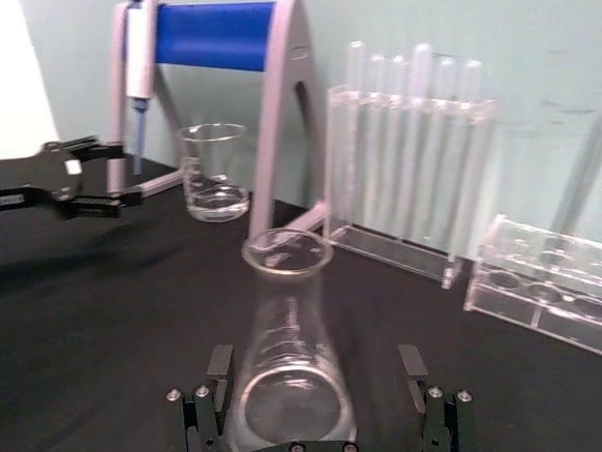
How far off is the spot at pixel (11, 324) from whoever took this picture?
A. 56.7 cm
B. 85.3 cm
C. 128.4 cm
D. 37.7 cm
D.
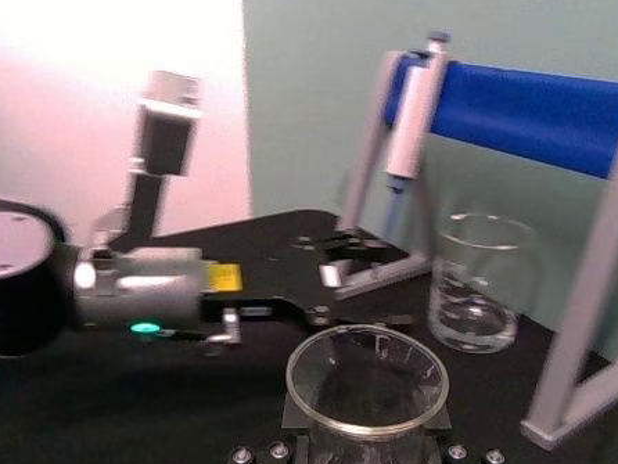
How far off is the spot at pixel (302, 431) from whoever took this picture?
A. 9.2 cm
B. 24.7 cm
C. 15.1 cm
C.
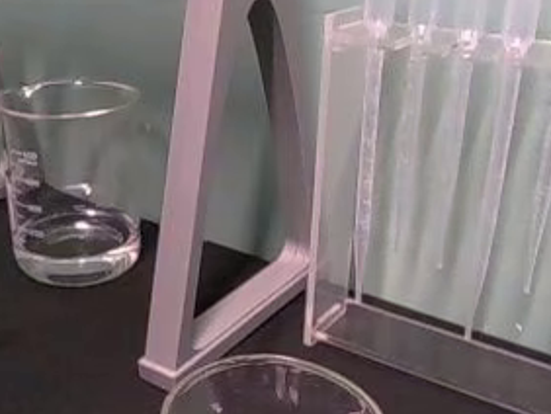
How far off is the spot at pixel (30, 356) from whoever took this picture?
A. 16.1 cm
B. 41.9 cm
C. 10.0 cm
D. 26.0 cm
B.
